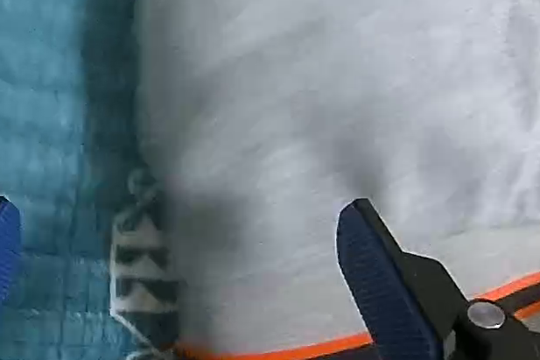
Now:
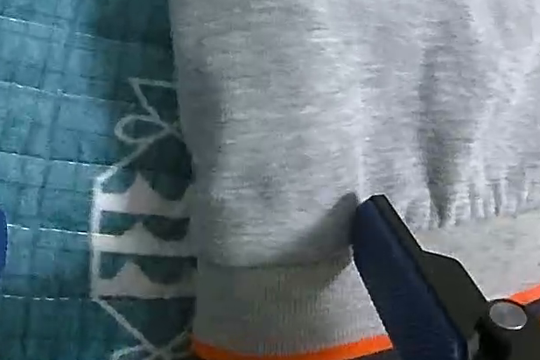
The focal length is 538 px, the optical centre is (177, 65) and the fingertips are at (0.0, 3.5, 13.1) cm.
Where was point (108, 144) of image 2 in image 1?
[115, 191]
